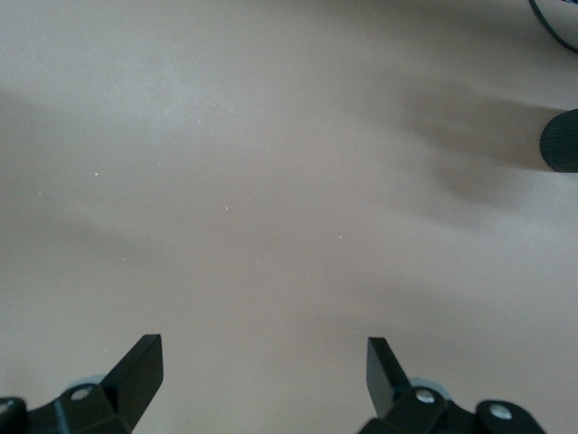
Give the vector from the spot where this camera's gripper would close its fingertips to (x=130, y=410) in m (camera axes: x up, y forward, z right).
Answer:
(-0.008, -0.043, -0.045)

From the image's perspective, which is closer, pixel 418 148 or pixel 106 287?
pixel 418 148

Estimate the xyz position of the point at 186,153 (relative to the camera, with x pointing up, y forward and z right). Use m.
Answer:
(0.105, 0.560, -0.168)

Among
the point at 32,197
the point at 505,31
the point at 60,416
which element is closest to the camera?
the point at 60,416

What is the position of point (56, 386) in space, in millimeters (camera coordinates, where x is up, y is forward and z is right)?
(-302, 622, -422)

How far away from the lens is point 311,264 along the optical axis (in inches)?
22.82

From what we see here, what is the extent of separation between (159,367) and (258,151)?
44.2cm

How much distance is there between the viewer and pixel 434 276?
577mm

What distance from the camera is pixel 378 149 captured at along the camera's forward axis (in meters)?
0.552

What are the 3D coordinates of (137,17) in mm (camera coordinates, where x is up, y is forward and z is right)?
(310, 534, -237)

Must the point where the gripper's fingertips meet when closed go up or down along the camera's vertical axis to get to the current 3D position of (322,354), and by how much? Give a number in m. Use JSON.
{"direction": "down", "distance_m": 0.175}

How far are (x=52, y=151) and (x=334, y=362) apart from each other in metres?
0.587

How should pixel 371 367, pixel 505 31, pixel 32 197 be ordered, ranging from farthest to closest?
pixel 32 197 > pixel 505 31 > pixel 371 367

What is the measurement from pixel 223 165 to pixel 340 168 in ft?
0.612

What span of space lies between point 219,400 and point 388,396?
59.0 cm

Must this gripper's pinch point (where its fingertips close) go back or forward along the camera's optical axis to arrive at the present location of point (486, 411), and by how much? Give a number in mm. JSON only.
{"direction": "back", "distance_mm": 67}

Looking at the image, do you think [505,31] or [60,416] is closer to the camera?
[60,416]

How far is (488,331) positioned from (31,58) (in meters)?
0.868

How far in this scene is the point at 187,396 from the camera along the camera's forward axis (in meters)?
0.618

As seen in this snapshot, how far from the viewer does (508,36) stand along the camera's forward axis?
525 mm

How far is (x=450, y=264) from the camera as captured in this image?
0.574 m

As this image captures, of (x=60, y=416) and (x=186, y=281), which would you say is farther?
(x=186, y=281)

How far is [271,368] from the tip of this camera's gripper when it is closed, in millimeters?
487

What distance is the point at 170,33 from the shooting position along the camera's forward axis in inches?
21.10

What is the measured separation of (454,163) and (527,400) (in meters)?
0.436

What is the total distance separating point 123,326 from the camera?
60.3cm

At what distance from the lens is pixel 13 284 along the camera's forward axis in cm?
59.8
